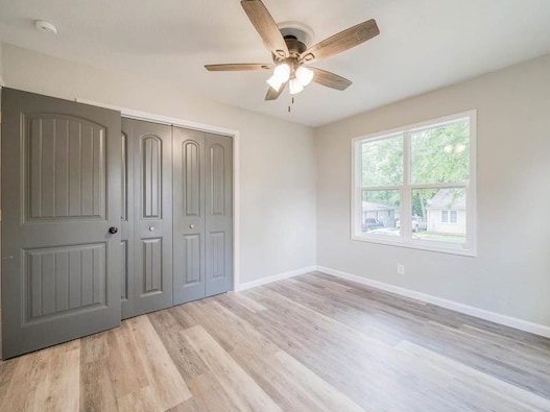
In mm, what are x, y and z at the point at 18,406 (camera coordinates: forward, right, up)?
(1472, -1534, -1195)

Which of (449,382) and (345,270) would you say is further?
(345,270)

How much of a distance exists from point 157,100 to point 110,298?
2091 mm

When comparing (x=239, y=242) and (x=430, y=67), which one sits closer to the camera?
(x=430, y=67)

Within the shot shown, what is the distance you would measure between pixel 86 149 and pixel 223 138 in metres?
1.53

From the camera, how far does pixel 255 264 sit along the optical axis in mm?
3613

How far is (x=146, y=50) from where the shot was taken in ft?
7.08

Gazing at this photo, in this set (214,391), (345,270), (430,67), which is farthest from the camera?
(345,270)

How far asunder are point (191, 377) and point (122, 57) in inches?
107

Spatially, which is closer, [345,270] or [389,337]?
[389,337]

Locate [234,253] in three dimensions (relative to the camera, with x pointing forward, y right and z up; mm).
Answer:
(3406, -559, -652)

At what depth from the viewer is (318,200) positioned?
441 centimetres

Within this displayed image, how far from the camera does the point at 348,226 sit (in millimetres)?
3944

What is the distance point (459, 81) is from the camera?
2766 millimetres

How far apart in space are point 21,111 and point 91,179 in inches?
26.8

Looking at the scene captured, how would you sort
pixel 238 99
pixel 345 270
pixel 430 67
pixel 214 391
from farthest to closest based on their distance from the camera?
1. pixel 345 270
2. pixel 238 99
3. pixel 430 67
4. pixel 214 391

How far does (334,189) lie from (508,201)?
212 cm

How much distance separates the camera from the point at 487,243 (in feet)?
8.62

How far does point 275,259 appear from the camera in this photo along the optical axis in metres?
3.84

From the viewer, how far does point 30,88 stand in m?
2.11

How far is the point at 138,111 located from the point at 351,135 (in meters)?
2.88

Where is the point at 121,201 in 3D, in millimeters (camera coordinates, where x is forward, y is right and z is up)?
(2516, -1556, 42)

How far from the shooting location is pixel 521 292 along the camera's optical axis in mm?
2427
